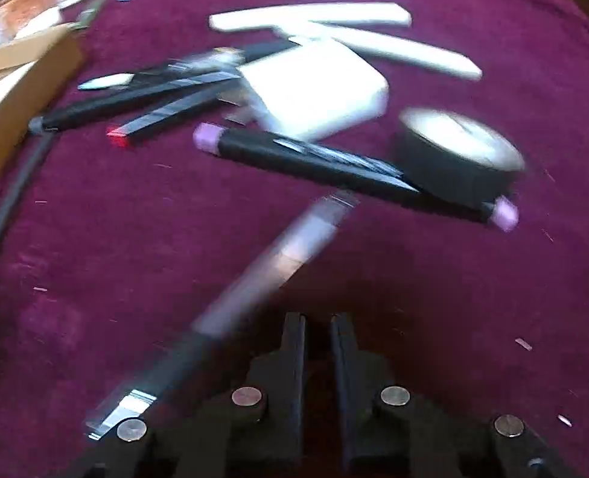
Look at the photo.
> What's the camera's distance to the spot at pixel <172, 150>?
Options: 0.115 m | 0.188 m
0.188 m
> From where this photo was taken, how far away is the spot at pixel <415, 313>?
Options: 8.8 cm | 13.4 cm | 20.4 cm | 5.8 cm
13.4 cm
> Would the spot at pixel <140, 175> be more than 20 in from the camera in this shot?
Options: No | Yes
No
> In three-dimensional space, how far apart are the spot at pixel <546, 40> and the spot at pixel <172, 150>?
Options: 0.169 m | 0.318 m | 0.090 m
0.318 m
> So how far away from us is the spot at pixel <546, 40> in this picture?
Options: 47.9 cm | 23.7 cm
23.7 cm
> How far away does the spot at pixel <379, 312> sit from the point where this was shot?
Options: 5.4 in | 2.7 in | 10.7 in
5.4 in
